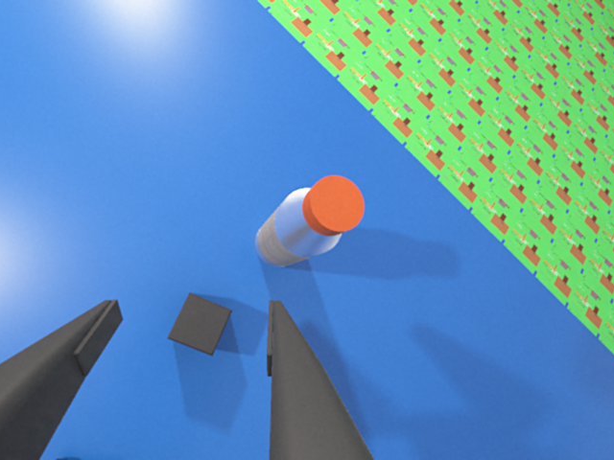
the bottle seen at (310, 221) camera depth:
6.4 inches.
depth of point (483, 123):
59.0 inches.
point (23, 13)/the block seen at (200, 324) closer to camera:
The block seen at (200, 324).
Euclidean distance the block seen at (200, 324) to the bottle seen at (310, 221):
4.5 inches.
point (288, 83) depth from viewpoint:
12.4 inches.
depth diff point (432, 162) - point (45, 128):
44.1 inches.
